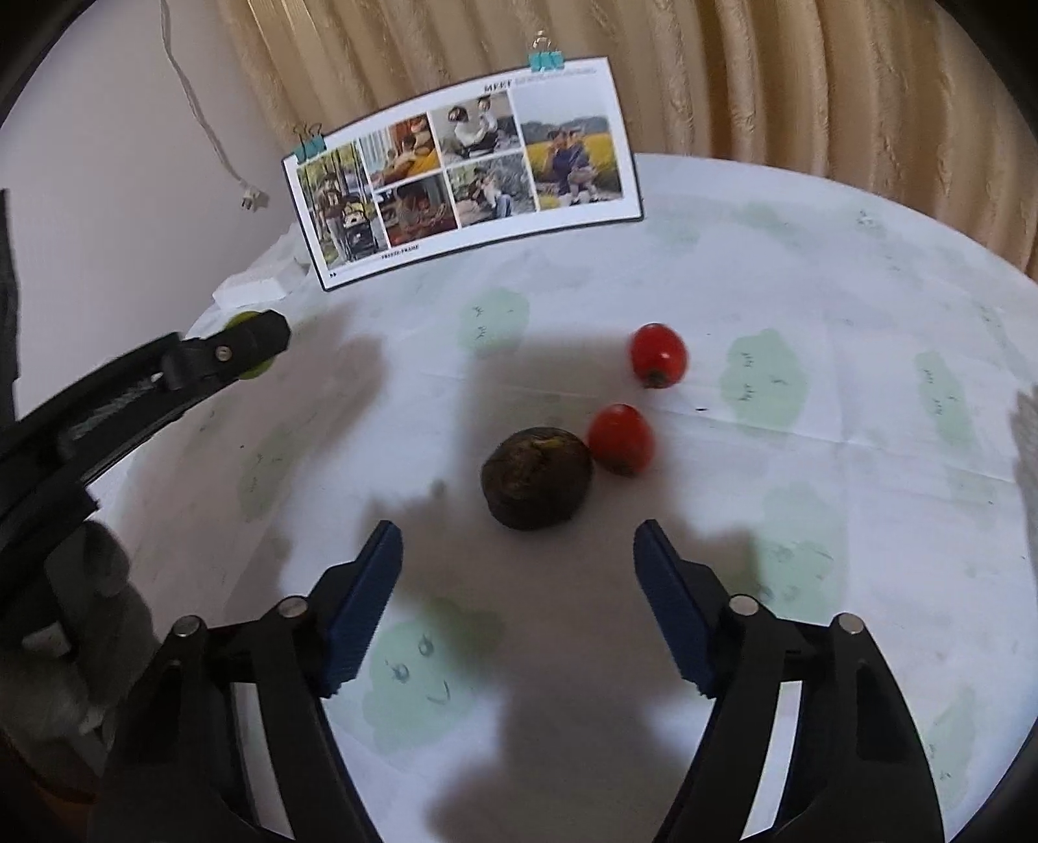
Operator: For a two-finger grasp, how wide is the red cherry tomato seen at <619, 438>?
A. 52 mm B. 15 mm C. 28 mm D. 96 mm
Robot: C.
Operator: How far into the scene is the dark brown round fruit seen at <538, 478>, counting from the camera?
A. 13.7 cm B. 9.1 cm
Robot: A.
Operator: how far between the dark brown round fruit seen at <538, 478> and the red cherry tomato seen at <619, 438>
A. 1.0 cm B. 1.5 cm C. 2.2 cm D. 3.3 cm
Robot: D.
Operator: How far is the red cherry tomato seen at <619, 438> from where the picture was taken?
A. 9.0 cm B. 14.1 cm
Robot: B.
